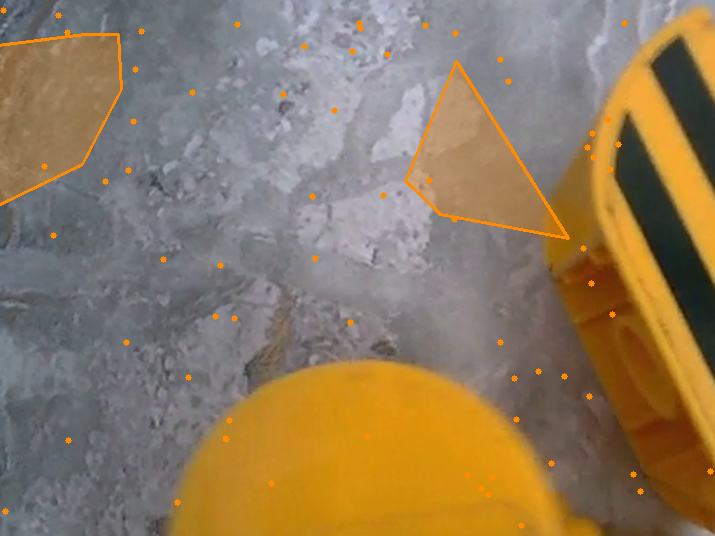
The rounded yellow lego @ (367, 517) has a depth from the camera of 65 mm.
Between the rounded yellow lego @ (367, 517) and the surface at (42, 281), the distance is 67 mm.
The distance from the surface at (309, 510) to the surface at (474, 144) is 59 mm.
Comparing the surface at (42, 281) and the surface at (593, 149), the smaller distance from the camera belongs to the surface at (593, 149).
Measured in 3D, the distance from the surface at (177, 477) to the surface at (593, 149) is 72 mm.
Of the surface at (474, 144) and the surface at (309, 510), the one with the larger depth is the surface at (474, 144).
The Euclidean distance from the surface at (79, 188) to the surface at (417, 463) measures 70 mm.
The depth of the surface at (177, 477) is 98 mm.
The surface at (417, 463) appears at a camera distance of 67 mm.
